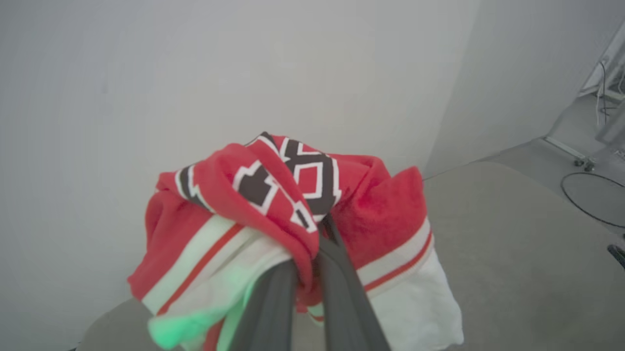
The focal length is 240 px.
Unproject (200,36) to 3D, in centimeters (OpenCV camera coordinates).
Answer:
(-16.5, -19.7, 35.1)

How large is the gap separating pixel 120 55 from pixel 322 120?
0.362 m

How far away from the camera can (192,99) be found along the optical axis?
0.397 metres

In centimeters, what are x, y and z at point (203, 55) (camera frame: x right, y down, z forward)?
(-16.6, -17.5, 36.7)

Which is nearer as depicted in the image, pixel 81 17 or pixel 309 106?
pixel 81 17

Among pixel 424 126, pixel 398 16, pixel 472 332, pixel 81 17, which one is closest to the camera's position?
pixel 81 17

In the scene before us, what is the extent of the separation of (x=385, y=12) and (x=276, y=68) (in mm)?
238

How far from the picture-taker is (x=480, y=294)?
1.291 feet

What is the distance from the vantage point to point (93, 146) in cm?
37.7

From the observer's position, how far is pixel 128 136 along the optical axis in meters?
0.390

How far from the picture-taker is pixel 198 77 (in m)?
0.381

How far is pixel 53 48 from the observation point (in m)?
0.288

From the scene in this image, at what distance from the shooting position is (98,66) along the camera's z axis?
32.0 centimetres

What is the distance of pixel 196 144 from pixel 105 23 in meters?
0.215

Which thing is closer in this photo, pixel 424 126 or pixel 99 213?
pixel 99 213

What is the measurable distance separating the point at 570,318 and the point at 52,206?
0.903m

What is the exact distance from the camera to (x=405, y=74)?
1.822 ft

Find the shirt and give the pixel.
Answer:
(381, 205)
